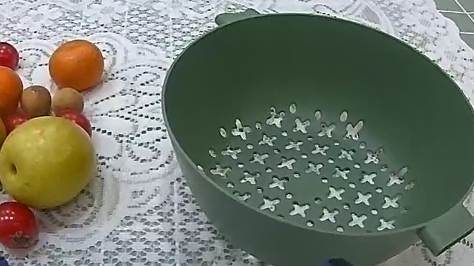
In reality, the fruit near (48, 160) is 6.2 cm wide.
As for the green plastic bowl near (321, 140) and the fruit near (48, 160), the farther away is the green plastic bowl.
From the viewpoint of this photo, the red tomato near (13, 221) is 28.8 cm away.
